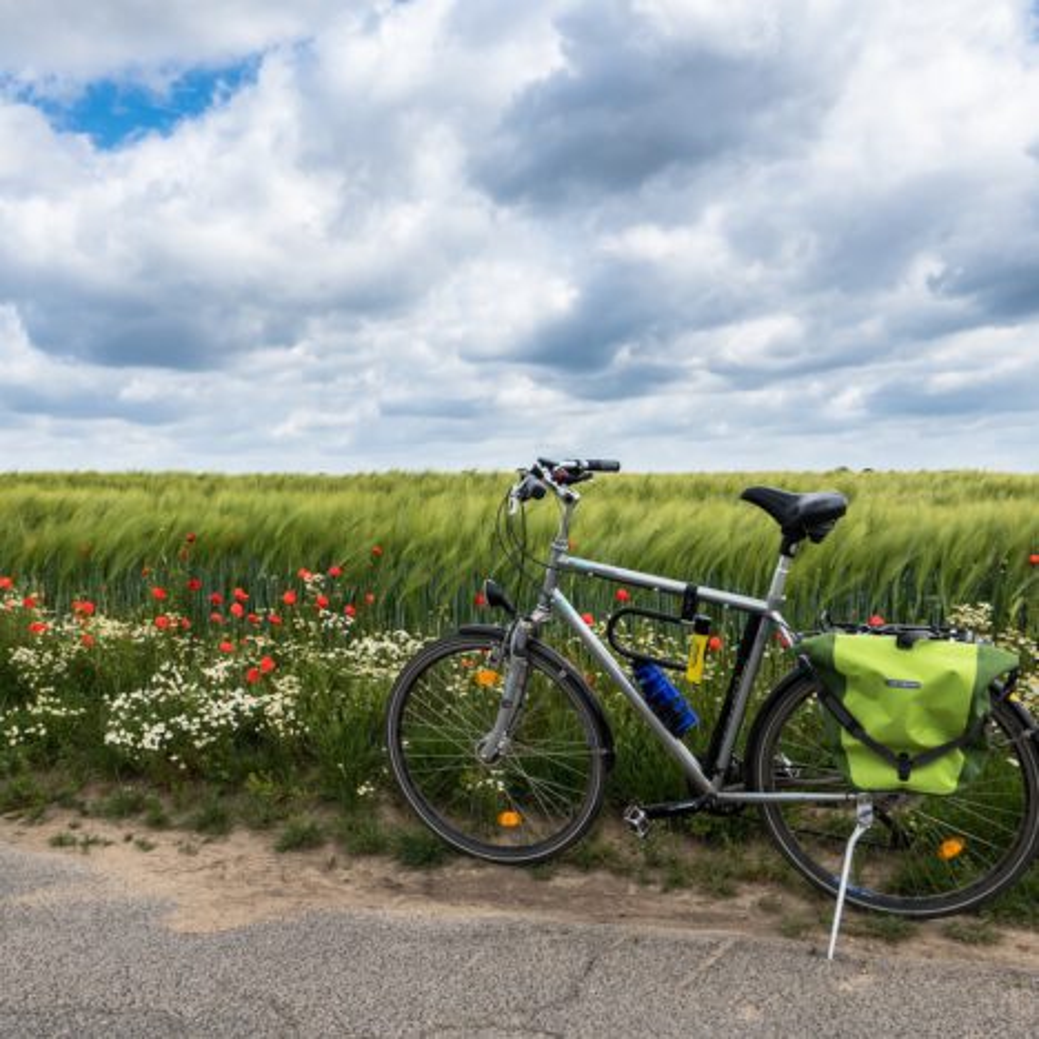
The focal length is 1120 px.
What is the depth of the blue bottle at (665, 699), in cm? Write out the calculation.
Edge pixels: (635, 661), (690, 732)
Real size: about 37.3 cm
Apparent size = sqrt((690 - 635)^2 + (732 - 661)^2) = 90 px
Depth = focal length * real size / apparent size = 1120 * 37.3 / 90 = 464.2 cm
